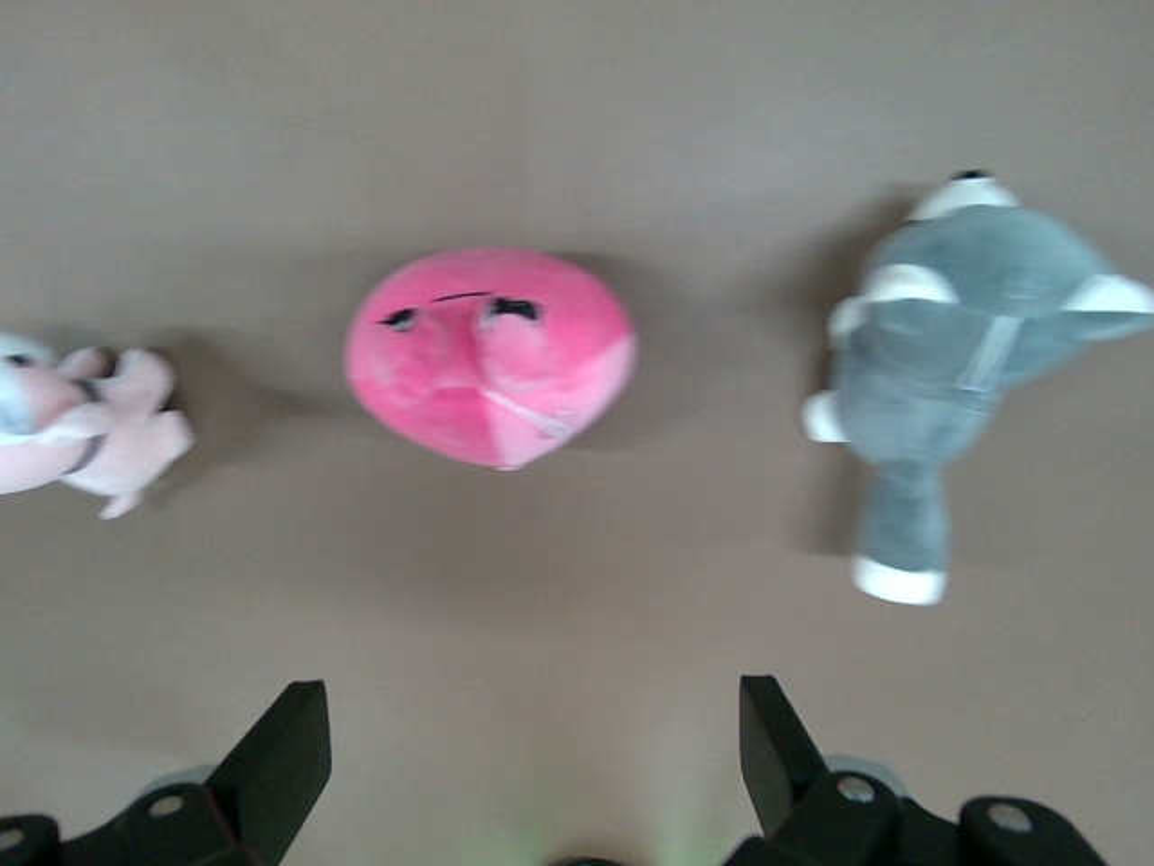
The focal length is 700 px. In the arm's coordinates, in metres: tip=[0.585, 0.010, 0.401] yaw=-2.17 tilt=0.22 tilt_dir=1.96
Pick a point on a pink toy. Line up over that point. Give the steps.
Pink toy: at (487, 352)
Spot straight below the gripper: (617, 384)
Gap right in the picture ≈ -0.062 m
Gap up in the picture ≈ 0.040 m
Picture right, in the arm's axes = (cos(yaw), sin(yaw)) = (cos(-2.17), sin(-2.17)) = (-0.564, -0.826)
Picture up, in the arm's axes = (-sin(yaw), cos(yaw)) = (0.826, -0.564)
Move = gap right × picture right + gap up × picture up = -0.062 × (-0.564, -0.826) + 0.040 × (0.826, -0.564) = (0.068, 0.029) m
New position = tip + move = (0.585, 0.010) + (0.068, 0.029) = (0.653, 0.039) m
Distance to move = √(0.068² + 0.029²) = 0.074 m
Lined up before moving (within 0.02 m)? 0.074 ≥ 0.02, so no
